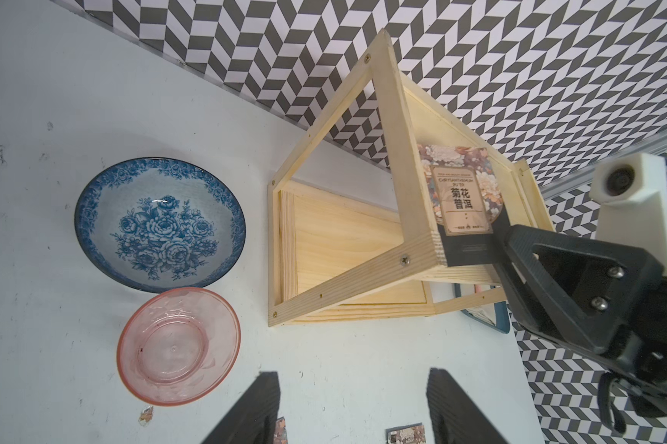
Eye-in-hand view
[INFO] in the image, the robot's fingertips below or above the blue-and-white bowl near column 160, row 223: Below
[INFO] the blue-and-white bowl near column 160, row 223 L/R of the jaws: Left
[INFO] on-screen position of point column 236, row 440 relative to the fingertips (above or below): Below
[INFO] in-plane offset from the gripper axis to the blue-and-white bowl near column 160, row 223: Left: 18.1cm and down: 2.2cm
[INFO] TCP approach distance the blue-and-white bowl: 17.0cm
